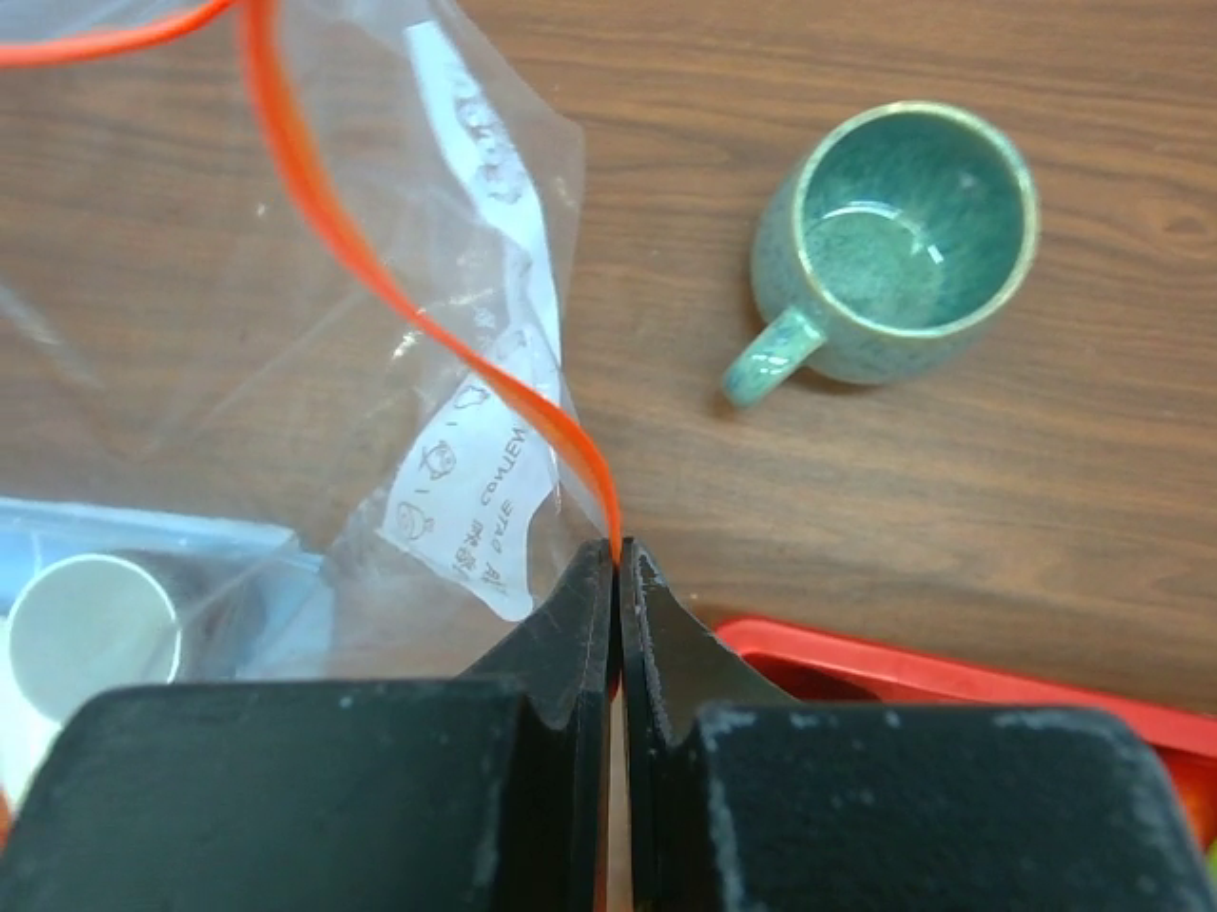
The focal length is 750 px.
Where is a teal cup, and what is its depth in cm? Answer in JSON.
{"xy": [894, 246], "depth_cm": 35.4}
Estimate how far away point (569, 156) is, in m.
0.37
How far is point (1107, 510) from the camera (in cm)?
35.3
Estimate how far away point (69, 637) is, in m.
0.29
